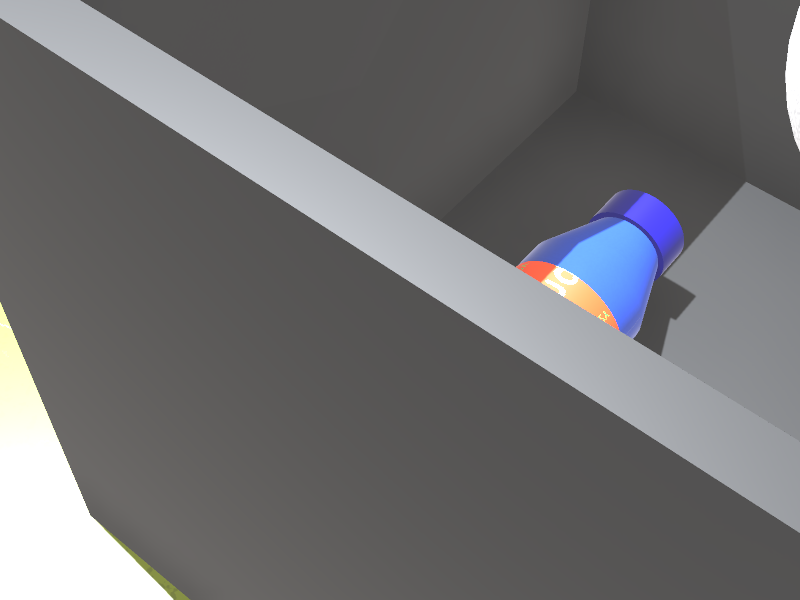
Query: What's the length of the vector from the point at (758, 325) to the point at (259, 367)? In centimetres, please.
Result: 25.7 centimeters.
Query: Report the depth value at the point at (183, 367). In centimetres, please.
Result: 24.4 centimeters.
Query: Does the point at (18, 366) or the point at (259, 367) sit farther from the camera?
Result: The point at (18, 366).
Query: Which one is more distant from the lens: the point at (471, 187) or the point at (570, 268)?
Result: The point at (471, 187).
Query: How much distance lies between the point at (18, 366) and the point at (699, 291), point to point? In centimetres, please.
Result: 23.5 centimeters.
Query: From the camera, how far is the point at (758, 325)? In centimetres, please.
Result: 42.8 centimeters.
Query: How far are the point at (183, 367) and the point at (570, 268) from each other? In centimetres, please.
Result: 17.4 centimeters.
